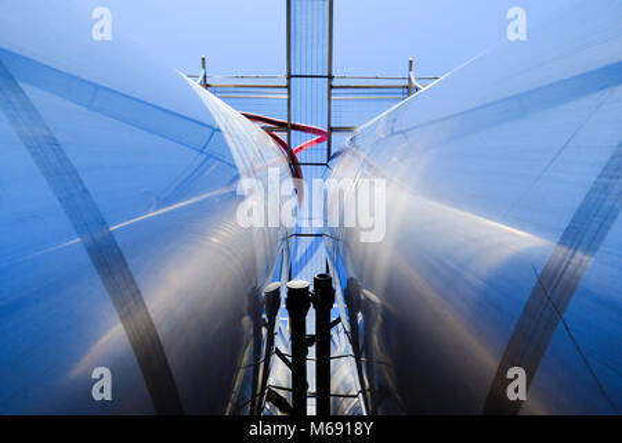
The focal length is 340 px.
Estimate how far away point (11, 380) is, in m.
0.823
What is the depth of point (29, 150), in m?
0.927
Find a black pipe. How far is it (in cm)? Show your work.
Location: (322, 341)
Edge pixels: (322, 416), (324, 274)
Span in pixels = √((324 - 322)² + (416 - 274)²) = 142 px
Actual span ≈ 100.0 cm
Depth = focal length × actual span / span in pixels = 340 × 100.0 / 142 = 239.4 cm
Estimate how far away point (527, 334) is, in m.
0.951
